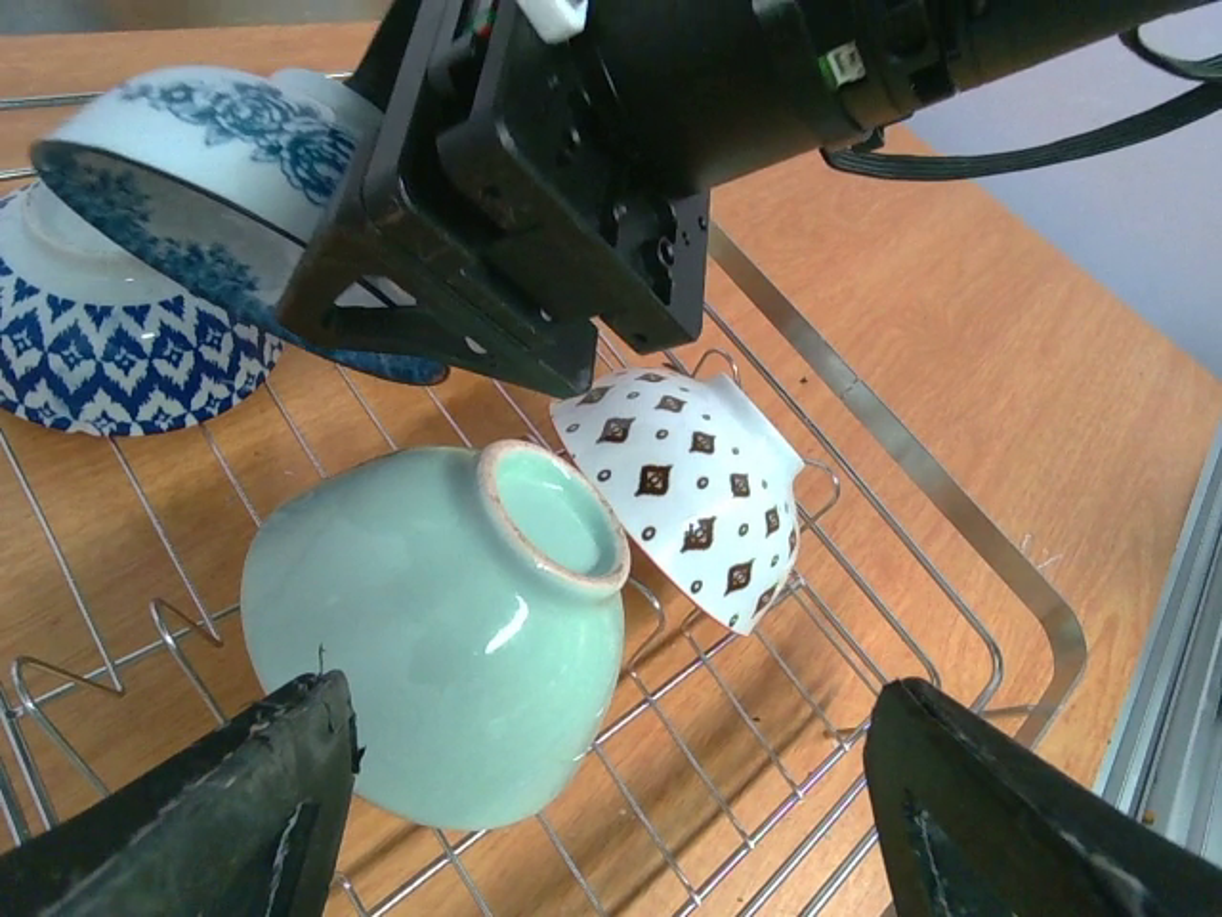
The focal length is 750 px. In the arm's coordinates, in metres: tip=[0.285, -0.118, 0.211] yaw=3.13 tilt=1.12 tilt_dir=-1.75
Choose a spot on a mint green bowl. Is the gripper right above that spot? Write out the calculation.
Mint green bowl: at (455, 577)
Going straight down, the gripper lands at: (420, 891)
Gap right in the image ≈ -0.015 m (measured in the arm's xy plane; from this camera angle, the point appears right of the landing spot)
Gap up in the image ≈ 0.055 m
Image right, in the arm's axes = (cos(yaw), sin(yaw)) = (cos(3.13), sin(3.13)) = (-1.000, 0.012)
Image up, in the arm's axes = (-sin(yaw), cos(yaw)) = (-0.012, -1.000)
Move = gap right × image right + gap up × image up = -0.015 × (-1.000, 0.012) + 0.055 × (-0.012, -1.000) = (0.014, -0.055) m
Target = tip + move = (0.285, -0.118) + (0.014, -0.055) = (0.299, -0.173) m
Distance to move = √(0.014² + (-0.055)²) = 0.057 m
Lined up (within 0.02 m)? 0.057 ≥ 0.02, so no
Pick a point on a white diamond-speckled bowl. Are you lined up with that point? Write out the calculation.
White diamond-speckled bowl: at (690, 463)
Going straight down, the gripper lands at: (420, 891)
Gap right in the image ≈ 0.056 m
Gap up in the image ≈ 0.114 m
Image right, in the arm's axes = (cos(yaw), sin(yaw)) = (cos(3.13), sin(3.13)) = (-1.000, 0.012)
Image up, in the arm's axes = (-sin(yaw), cos(yaw)) = (-0.012, -1.000)
Move = gap right × image right + gap up × image up = 0.056 × (-1.000, 0.012) + 0.114 × (-0.012, -1.000) = (-0.057, -0.113) m
Target = tip + move = (0.285, -0.118) + (-0.057, -0.113) = (0.228, -0.231) m
Distance to move = √((-0.057)² + (-0.113)²) = 0.127 m
Lined up (within 0.02 m)? 0.127 ≥ 0.02, so no
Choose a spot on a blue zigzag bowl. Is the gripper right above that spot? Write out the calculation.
Blue zigzag bowl: at (111, 352)
Going straight down, the gripper lands at: (420, 891)
Gap right in the image ≈ -0.138 m
Gap up in the image ≈ 0.148 m
Image right, in the arm's axes = (cos(yaw), sin(yaw)) = (cos(3.13), sin(3.13)) = (-1.000, 0.012)
Image up, in the arm's axes = (-sin(yaw), cos(yaw)) = (-0.012, -1.000)
Move = gap right × image right + gap up × image up = -0.138 × (-1.000, 0.012) + 0.148 × (-0.012, -1.000) = (0.136, -0.150) m
Target = tip + move = (0.285, -0.118) + (0.136, -0.150) = (0.421, -0.268) m
Distance to move = √(0.136² + (-0.150)²) = 0.202 m
Lined up (within 0.02 m)? 0.202 ≥ 0.02, so no
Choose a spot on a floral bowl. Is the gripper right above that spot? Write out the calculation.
Floral bowl: at (205, 170)
Going straight down, the gripper lands at: (420, 891)
Gap right in the image ≈ -0.085 m
Gap up in the image ≈ 0.113 m
Image right, in the arm's axes = (cos(yaw), sin(yaw)) = (cos(3.13), sin(3.13)) = (-1.000, 0.012)
Image up, in the arm's axes = (-sin(yaw), cos(yaw)) = (-0.012, -1.000)
Move = gap right × image right + gap up × image up = -0.085 × (-1.000, 0.012) + 0.113 × (-0.012, -1.000) = (0.084, -0.114) m
Target = tip + move = (0.285, -0.118) + (0.084, -0.114) = (0.369, -0.232) m
Distance to move = √(0.084² + (-0.114)²) = 0.142 m
Lined up (within 0.02 m)? 0.142 ≥ 0.02, so no
